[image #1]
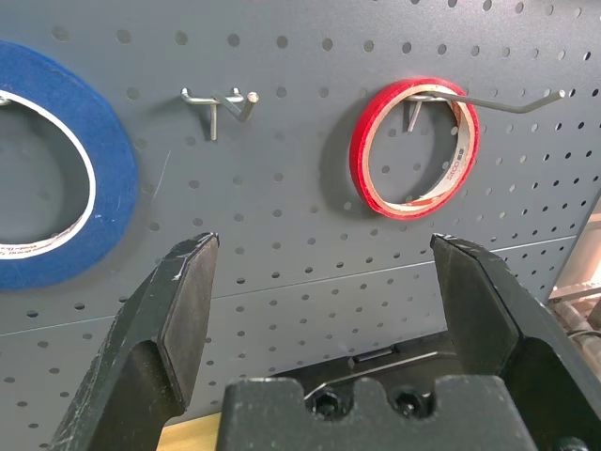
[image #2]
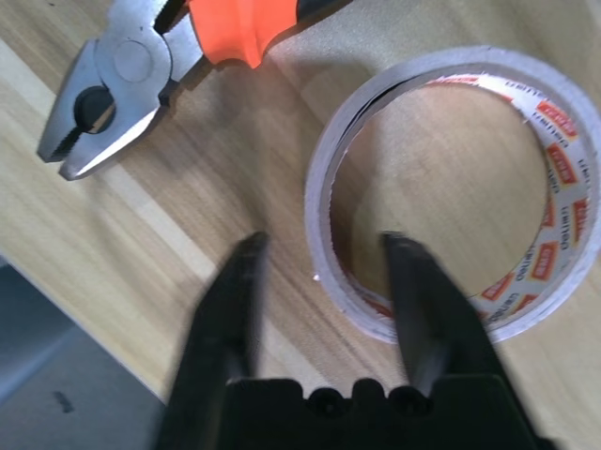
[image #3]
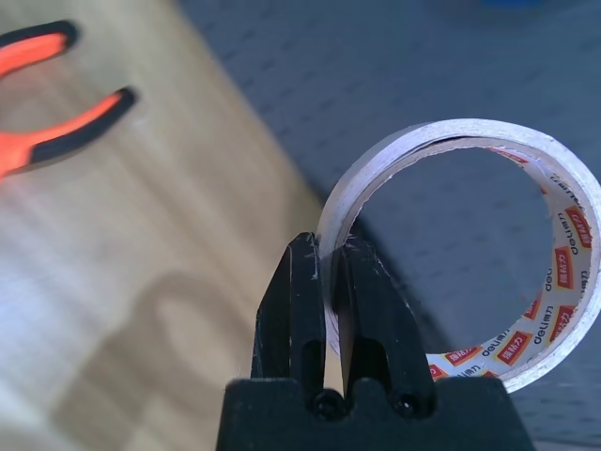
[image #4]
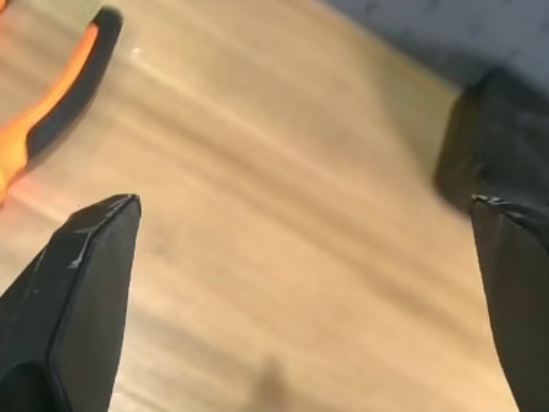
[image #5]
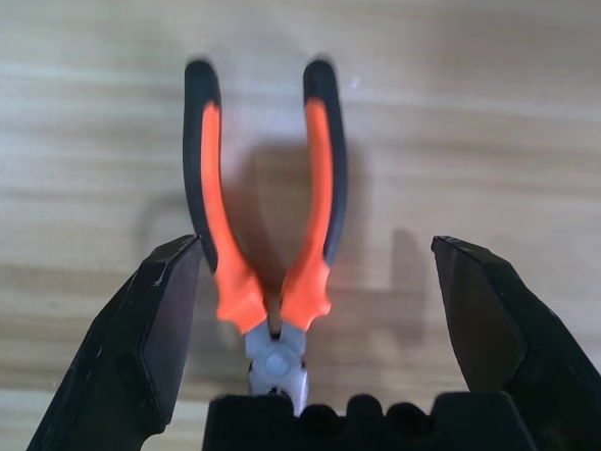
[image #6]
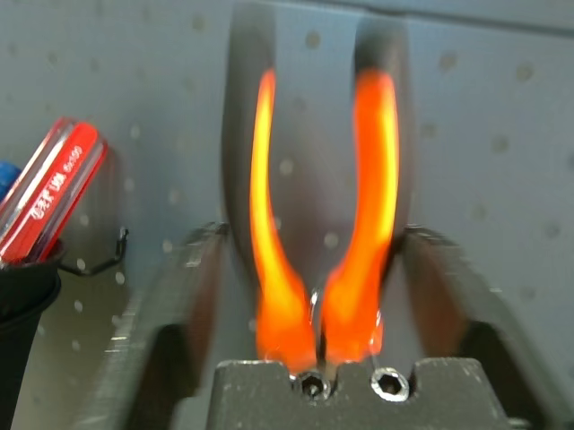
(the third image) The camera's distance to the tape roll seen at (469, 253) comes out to 29.3 cm.
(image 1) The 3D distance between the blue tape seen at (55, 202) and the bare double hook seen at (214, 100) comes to 9.7 cm.
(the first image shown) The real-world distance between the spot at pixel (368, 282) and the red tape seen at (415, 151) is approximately 10.6 cm.
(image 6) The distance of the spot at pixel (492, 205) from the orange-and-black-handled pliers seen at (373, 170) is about 4.8 cm.
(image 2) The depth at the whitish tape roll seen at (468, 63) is 9.5 cm.
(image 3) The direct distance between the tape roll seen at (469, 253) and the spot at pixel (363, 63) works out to 16.7 cm.
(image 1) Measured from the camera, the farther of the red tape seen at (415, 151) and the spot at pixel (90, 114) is the red tape seen at (415, 151).
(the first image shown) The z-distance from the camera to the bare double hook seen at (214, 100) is 19.0 cm.
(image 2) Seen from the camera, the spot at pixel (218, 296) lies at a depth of 9.3 cm.
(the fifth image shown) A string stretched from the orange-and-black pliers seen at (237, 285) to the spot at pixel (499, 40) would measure 14.2 cm.
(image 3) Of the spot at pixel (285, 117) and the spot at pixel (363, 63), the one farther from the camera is the spot at pixel (285, 117).
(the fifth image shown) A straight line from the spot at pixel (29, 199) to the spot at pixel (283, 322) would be 11.7 cm long.
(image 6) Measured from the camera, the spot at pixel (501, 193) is 13.0 cm away.
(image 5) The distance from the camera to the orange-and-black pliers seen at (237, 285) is 15.3 cm.
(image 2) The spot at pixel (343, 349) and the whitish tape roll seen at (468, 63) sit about 9.7 cm from each other.
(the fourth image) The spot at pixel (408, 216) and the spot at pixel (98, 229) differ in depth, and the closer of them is the spot at pixel (98, 229).
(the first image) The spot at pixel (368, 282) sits 29.2 cm from the camera.
